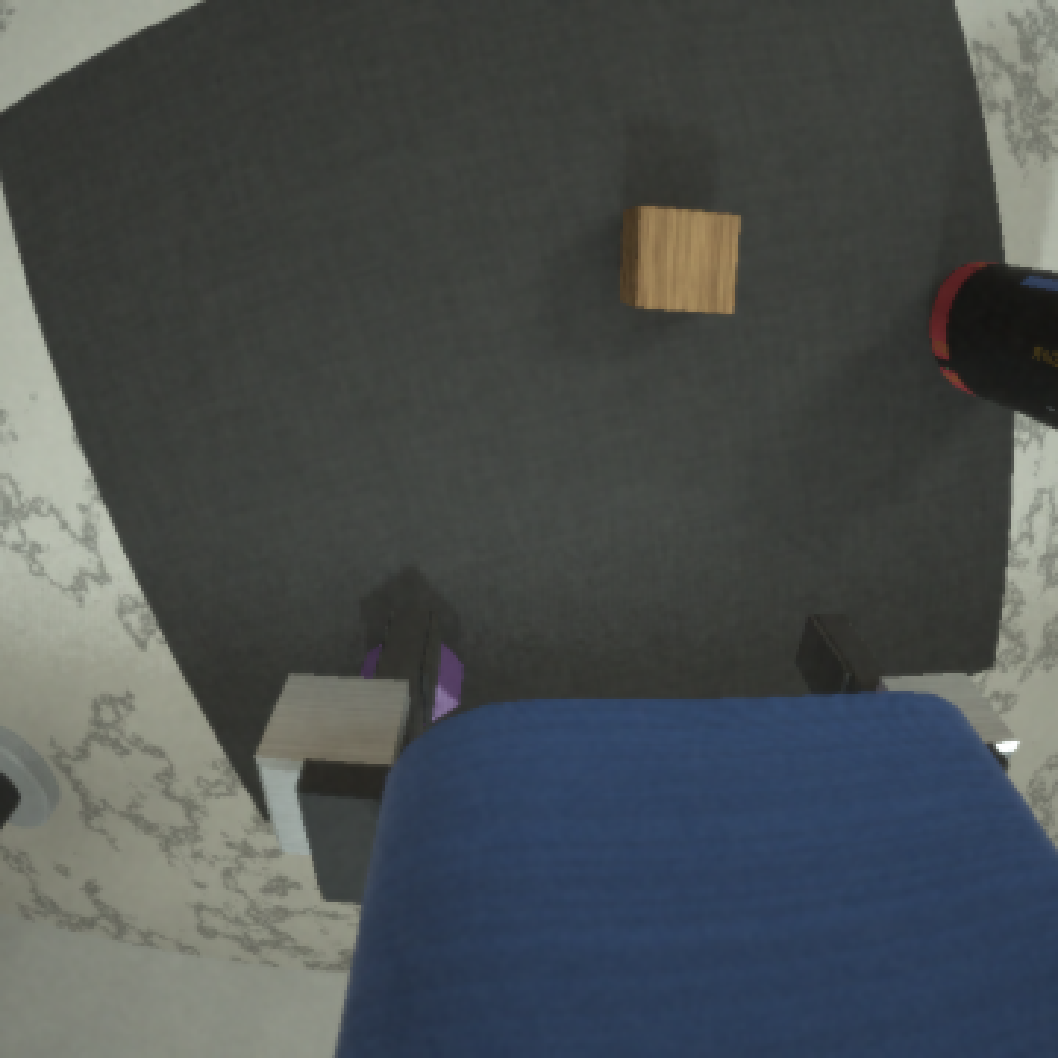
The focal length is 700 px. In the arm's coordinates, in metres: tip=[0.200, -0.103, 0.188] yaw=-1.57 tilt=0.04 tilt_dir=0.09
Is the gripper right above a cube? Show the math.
Cube: at (680, 260)
Where the gripper would land: (559, 404)
Gap right in the image ~ 0.040 m
Gap up in the image ~ 0.067 m
Image right, in the arm's axes = (cos(yaw), sin(yaw)) = (cos(-1.57), sin(-1.57)) = (0.001, -1.000)
Image up, in the arm's axes = (-sin(yaw), cos(yaw)) = (1.000, 0.001)
Move = gap right * image right + gap up * image up = 0.040 * (0.001, -1.000) + 0.067 * (1.000, 0.001) = (0.067, -0.040) m
New position = tip + move = (0.200, -0.103) + (0.067, -0.040) = (0.267, -0.143) m
Distance to move = sqrt(0.067**2 + (-0.040)**2) = 0.078 m
Lined up (within 0.02 m)? 0.078 >= 0.02, so no
